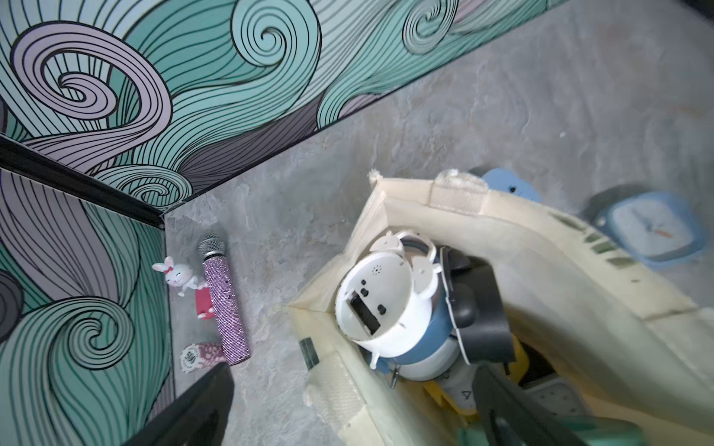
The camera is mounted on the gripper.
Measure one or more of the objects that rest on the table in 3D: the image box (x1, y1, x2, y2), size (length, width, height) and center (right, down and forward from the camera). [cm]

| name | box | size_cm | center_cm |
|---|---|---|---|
| white bunny figurine | [152, 256, 208, 297] | [5.1, 4.3, 8.5] | [-32.0, 9.5, 46.9] |

